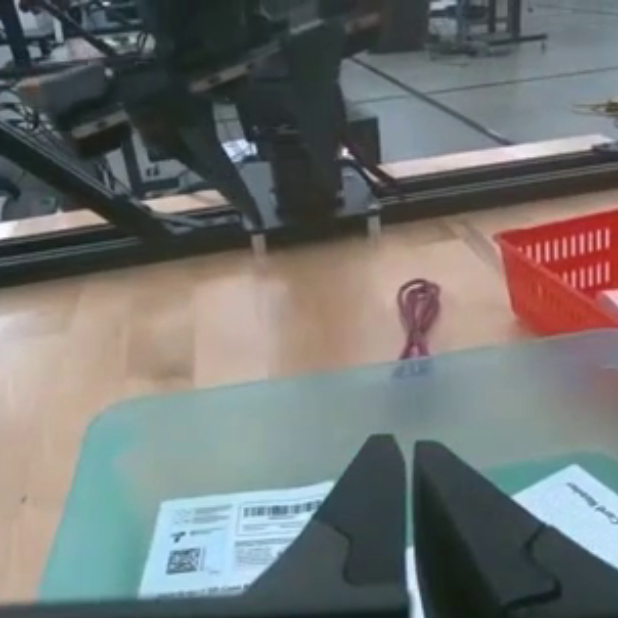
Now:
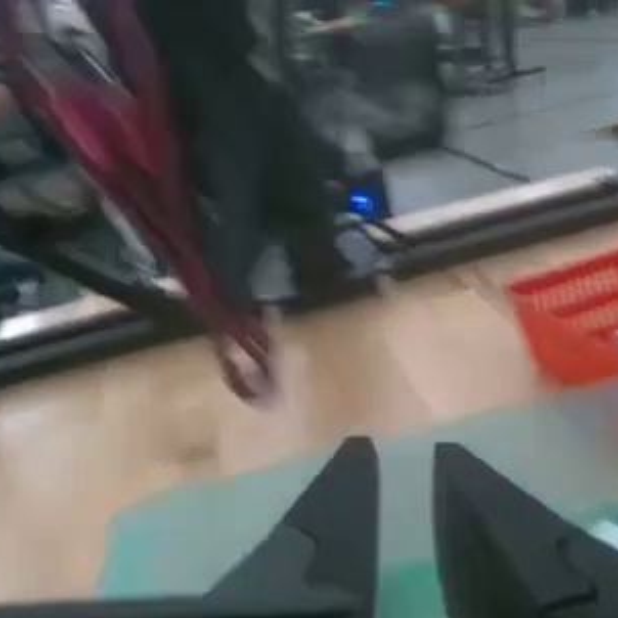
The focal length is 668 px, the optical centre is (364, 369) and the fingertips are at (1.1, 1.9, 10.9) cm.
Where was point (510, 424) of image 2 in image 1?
[489, 368]
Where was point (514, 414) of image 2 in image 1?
[494, 359]
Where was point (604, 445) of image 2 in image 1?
[581, 394]
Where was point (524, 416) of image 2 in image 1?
[504, 362]
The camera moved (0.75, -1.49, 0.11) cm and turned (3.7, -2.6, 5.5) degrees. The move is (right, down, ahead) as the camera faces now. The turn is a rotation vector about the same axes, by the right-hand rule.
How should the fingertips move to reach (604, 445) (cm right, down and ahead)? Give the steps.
In image 1: (581, 394)
Lens distortion: small
With the camera's turn undone = (581, 394) rotated by (-3.7, 2.6, -5.5) degrees = (619, 415)
Disparity in y = 415 - 445 = -30 px
Pixels from centre = 415 - 369 = 46 px
Depth = (focal length * move down - pixels from centre * move ahead) / disparity = (668 * (-1.49) - 46 * 0.11) / (-30) = (-995.32 - 5.06) / (-30) = -1000.38 / (-30) = 33.3 cm
Right of the camera = (x - centre x) * depth / focal length = (604 - 364) * 33.3 / 668 = 12.0 cm
Down from the camera = (y - centre y) * depth / focal length = (445 - 369) * 33.3 / 668 = 3.8 cm
From the fingertips = (right, down, depth) - fingertips = (12.0, 3.8, 33.3) - (1.1, 1.9, 10.9) = (10.9, 1.9, 22.4) cm
Between the fingers? no
